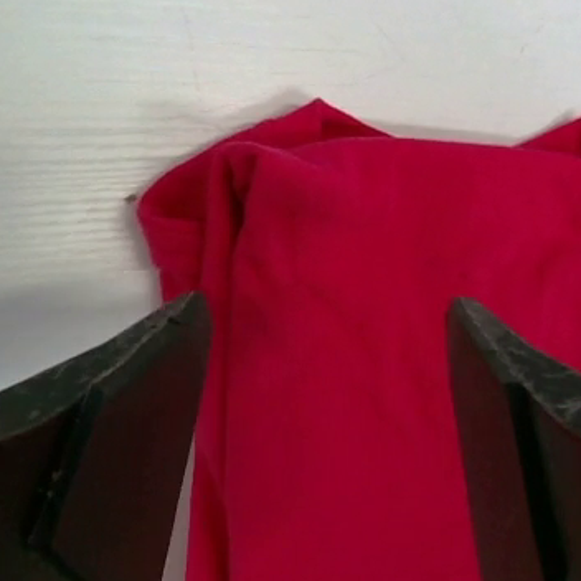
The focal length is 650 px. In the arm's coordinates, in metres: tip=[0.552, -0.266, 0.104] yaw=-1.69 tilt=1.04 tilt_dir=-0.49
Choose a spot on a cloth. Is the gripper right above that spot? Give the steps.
Cloth: pixel (330, 235)
Where the gripper would land: (232, 298)
Offset right in the picture ≈ 0.035 m
Offset up in the picture ≈ 0.020 m
Picture right, in the arm's axes = (cos(yaw), sin(yaw)) = (cos(-1.69), sin(-1.69)) = (-0.119, -0.993)
Picture up, in the arm's axes = (-sin(yaw), cos(yaw)) = (0.993, -0.119)
Move = offset right × picture right + offset up × picture up = 0.035 × (-0.119, -0.993) + 0.020 × (0.993, -0.119) = (0.016, -0.037) m
Target = tip + move = (0.552, -0.266) + (0.016, -0.037) = (0.568, -0.303) m
Distance to move = √(0.016² + (-0.037)²) = 0.040 m
Lined up (within 0.02 m)? 0.040 ≥ 0.02, so no
